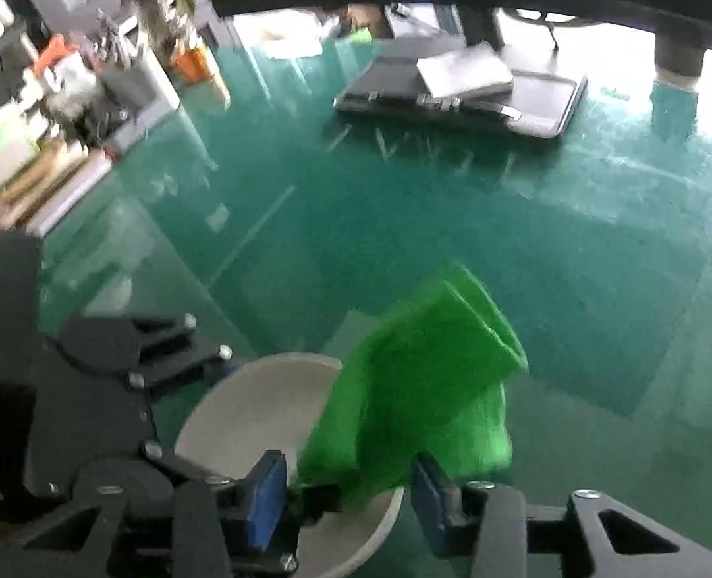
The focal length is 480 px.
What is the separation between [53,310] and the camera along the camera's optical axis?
40.6 cm

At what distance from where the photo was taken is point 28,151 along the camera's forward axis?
1.641ft

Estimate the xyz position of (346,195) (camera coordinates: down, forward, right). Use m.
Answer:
(-0.073, 0.381, -0.007)

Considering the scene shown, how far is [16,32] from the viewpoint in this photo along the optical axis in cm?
72.0

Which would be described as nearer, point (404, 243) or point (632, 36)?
point (404, 243)

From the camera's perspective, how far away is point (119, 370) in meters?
0.193

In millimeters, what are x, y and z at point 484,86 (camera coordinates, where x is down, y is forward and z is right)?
(-184, 404, 114)

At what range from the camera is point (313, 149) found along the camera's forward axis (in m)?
0.436

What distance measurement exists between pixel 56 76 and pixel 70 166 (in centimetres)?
17.2

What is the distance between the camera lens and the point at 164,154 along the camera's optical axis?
1.716 ft

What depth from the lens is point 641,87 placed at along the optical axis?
39.4cm

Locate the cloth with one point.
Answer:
[420, 401]

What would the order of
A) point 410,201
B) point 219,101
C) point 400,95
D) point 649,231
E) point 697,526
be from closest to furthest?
point 697,526 < point 649,231 < point 410,201 < point 400,95 < point 219,101

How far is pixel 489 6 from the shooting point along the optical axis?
0.330 meters

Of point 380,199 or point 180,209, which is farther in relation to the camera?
point 180,209

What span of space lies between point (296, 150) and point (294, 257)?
0.139 m

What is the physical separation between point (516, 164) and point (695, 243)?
0.148 meters

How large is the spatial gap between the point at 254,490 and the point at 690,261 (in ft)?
1.003
